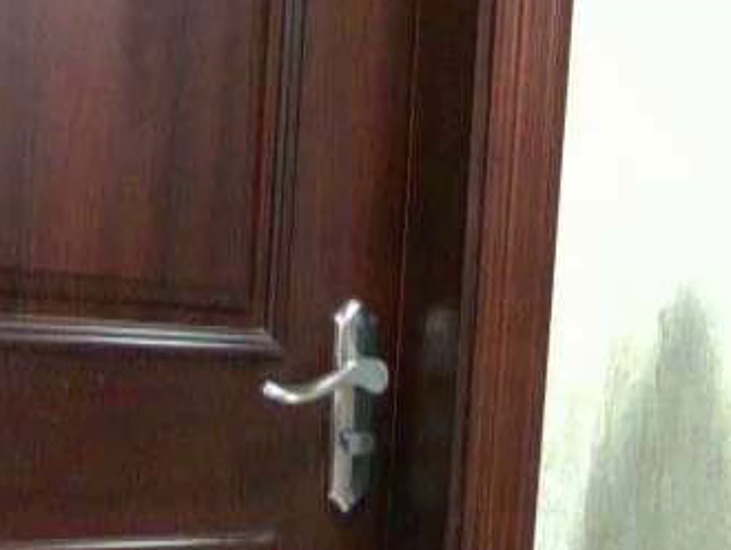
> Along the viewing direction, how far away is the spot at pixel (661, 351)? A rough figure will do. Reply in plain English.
Seen from the camera, the spot at pixel (661, 351) lies at a depth of 29 inches.
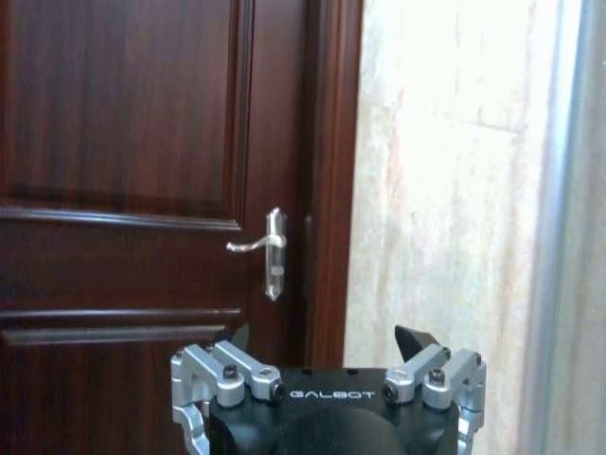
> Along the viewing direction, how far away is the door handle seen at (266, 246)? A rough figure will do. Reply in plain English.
Seen from the camera, the door handle seen at (266, 246) lies at a depth of 26 inches.
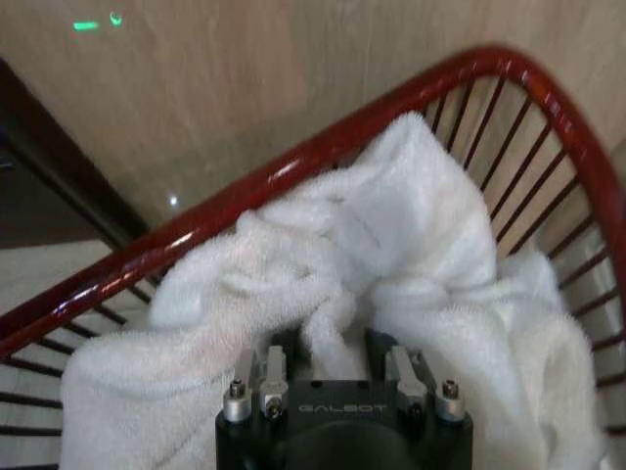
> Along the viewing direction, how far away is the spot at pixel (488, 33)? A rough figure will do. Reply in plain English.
Seen from the camera, the spot at pixel (488, 33) lies at a depth of 10 inches.
